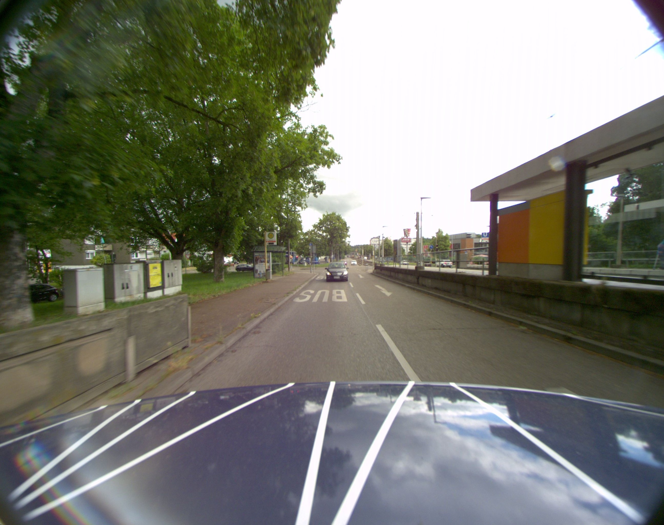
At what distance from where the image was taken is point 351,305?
9132 mm

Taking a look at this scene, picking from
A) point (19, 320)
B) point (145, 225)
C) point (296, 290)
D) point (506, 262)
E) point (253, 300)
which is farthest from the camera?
point (145, 225)

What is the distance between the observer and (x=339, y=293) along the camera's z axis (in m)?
12.6

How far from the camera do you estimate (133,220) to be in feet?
28.2

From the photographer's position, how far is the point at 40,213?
4208 millimetres

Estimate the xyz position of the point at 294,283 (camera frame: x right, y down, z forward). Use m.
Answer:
(-2.85, 1.32, 17.01)

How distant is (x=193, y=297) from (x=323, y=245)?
50.2 metres

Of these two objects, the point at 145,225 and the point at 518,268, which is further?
the point at 145,225

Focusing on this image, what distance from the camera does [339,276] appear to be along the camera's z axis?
63.7 ft

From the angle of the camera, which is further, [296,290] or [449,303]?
[296,290]

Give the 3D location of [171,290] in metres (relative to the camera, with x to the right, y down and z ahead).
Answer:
(-6.66, 1.06, 9.59)

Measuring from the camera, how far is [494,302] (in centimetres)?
674

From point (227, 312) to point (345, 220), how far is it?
207 ft

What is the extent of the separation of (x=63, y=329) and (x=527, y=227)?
10.5 metres

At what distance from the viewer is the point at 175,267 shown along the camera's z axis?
32.1ft

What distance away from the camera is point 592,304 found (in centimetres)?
402

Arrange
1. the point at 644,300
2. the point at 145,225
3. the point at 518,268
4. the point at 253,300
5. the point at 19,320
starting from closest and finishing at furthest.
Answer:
the point at 644,300 → the point at 19,320 → the point at 518,268 → the point at 253,300 → the point at 145,225

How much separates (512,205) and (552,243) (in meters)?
3.18

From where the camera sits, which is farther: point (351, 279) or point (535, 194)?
point (351, 279)

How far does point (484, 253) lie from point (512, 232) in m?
1.26

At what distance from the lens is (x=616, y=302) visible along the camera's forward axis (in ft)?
12.1

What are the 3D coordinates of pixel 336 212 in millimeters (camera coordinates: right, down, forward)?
(1038, -14958, 66776)

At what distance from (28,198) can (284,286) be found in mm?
11345
